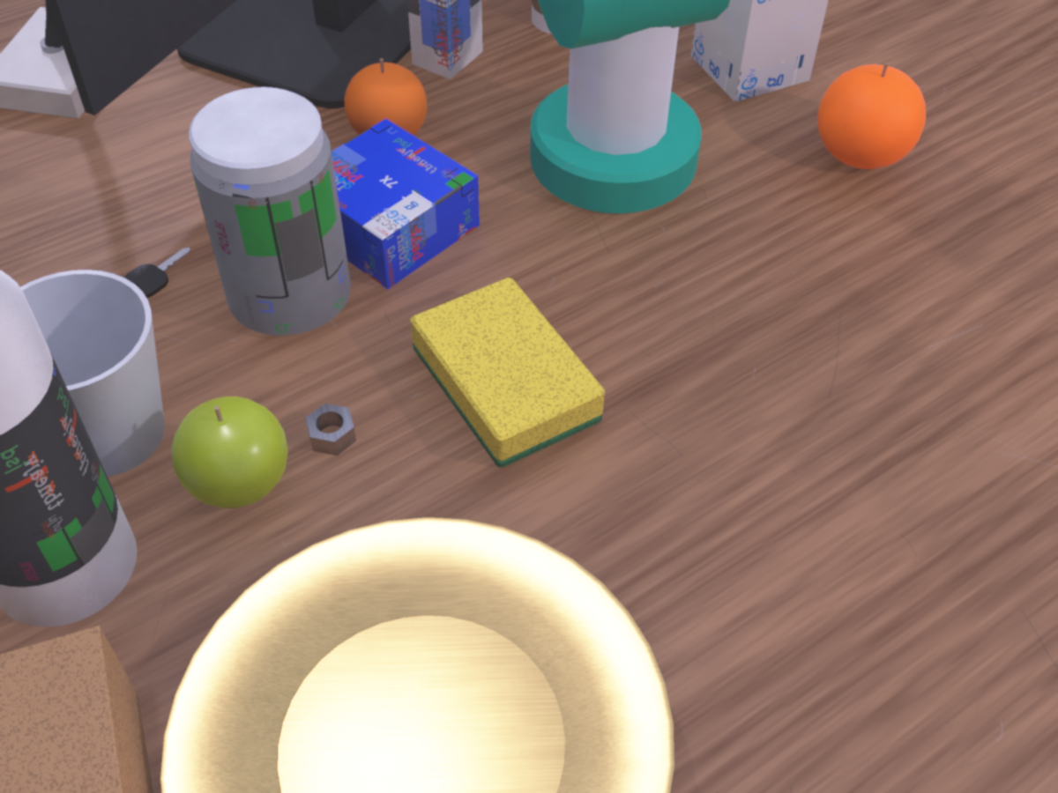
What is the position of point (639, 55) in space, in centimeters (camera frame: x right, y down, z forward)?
(7.1, -21.8, 73.7)

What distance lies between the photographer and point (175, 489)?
2.146 feet

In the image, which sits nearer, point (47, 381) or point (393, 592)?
point (47, 381)

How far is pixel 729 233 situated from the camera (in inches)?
31.41

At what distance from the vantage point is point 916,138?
81.2 cm

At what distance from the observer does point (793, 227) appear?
31.58 inches

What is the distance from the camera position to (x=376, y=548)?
612 mm

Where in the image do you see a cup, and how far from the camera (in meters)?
(92, 344), 0.668 meters

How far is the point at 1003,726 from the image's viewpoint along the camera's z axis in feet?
1.868

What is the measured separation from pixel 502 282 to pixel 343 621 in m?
0.241

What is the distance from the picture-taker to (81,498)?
1.809ft

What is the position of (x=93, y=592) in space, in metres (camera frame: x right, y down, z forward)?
(-0.223, 0.100, 0.592)

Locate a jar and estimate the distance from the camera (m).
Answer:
(271, 209), 0.646 m

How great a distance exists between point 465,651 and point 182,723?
140 mm

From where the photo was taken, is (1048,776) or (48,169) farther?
(48,169)

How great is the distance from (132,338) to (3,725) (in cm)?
24.3

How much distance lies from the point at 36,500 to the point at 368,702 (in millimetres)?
183

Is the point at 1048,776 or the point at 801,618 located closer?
the point at 1048,776

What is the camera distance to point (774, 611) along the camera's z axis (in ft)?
1.998
